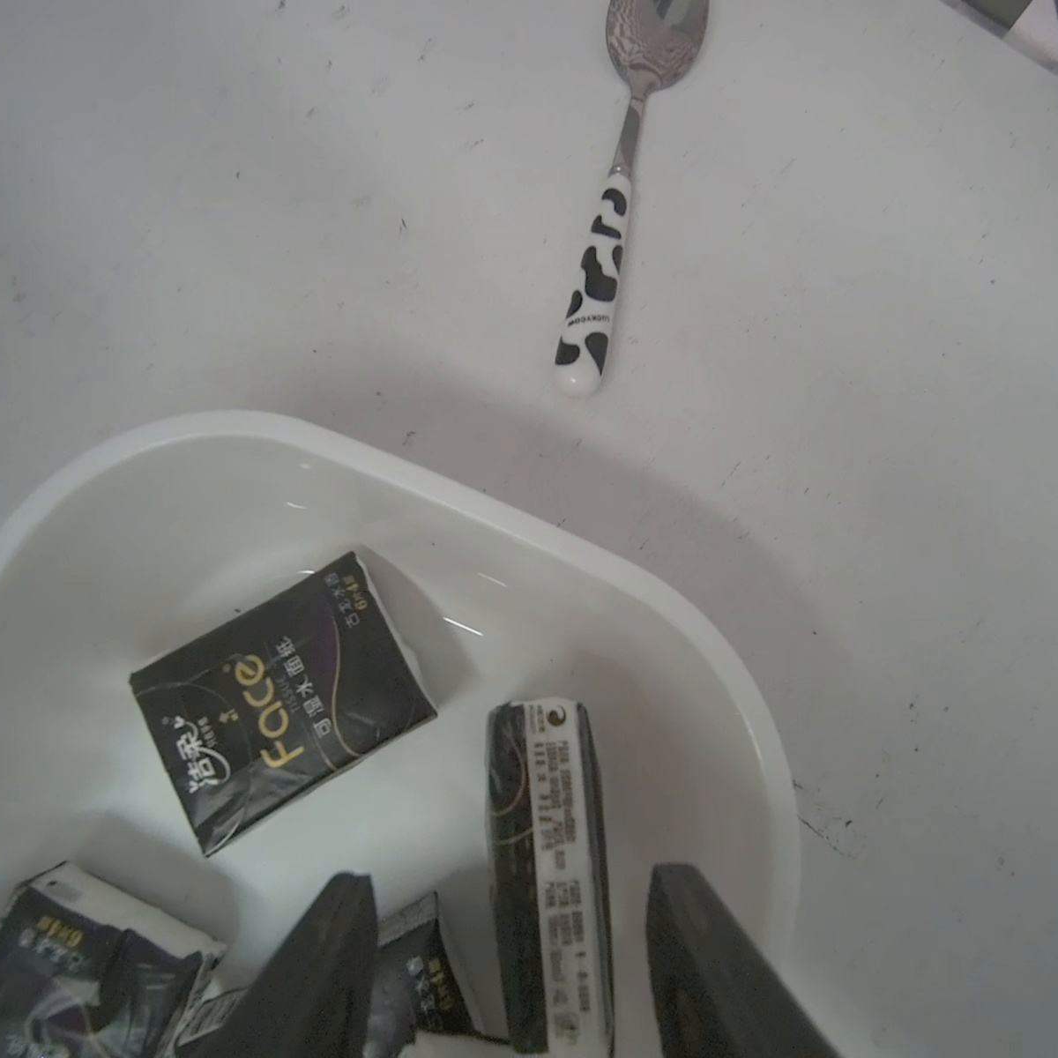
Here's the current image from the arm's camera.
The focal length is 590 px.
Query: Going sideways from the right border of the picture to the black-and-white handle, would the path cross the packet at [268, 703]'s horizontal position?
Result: No
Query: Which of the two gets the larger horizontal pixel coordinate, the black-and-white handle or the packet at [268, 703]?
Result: The black-and-white handle
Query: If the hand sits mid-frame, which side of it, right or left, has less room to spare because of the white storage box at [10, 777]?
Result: Left
